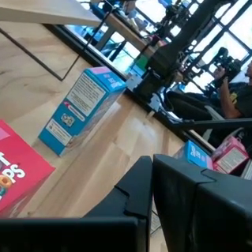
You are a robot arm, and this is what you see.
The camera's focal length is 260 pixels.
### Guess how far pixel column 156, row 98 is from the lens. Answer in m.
~0.798 m

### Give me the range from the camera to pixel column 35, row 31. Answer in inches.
~26.0 in

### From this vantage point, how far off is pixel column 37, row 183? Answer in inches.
~5.3 in

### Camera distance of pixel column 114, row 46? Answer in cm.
~270.1 cm

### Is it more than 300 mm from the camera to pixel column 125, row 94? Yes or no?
yes

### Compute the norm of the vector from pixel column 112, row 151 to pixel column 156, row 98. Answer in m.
~0.383 m

